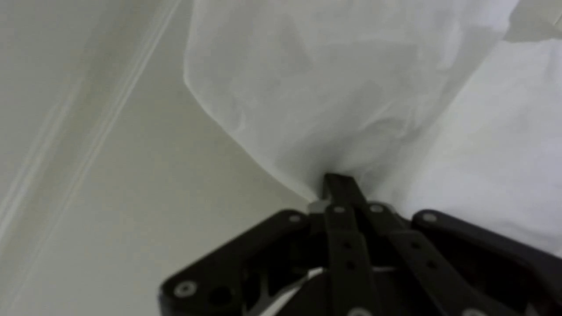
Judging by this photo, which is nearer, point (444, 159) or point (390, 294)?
point (390, 294)

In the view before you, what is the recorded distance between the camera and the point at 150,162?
0.177 m

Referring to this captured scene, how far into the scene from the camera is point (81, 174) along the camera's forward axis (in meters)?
0.175

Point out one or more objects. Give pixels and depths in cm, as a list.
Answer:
- cabinet door [175, 197]: 18.2 cm
- white cloth [308, 84]: 16.9 cm

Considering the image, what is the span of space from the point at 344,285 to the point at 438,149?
0.127 meters

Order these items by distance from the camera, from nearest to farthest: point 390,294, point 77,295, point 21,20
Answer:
point 390,294 < point 21,20 < point 77,295

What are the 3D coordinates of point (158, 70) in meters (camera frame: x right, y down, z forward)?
(-0.064, -0.046, 0.167)

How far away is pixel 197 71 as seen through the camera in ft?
0.555

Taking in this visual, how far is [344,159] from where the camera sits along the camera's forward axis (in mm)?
169

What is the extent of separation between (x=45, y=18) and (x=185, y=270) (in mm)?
150

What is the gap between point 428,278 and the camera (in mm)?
82

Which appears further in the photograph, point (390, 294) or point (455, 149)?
point (455, 149)

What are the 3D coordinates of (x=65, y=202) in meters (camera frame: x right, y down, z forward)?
(-0.119, 0.024, 0.177)

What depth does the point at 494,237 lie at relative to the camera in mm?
108

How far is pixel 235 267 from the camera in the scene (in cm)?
9.4

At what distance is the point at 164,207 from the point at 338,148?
103 mm

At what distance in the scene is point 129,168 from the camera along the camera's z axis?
0.579 ft

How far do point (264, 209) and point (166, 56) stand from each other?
0.324ft
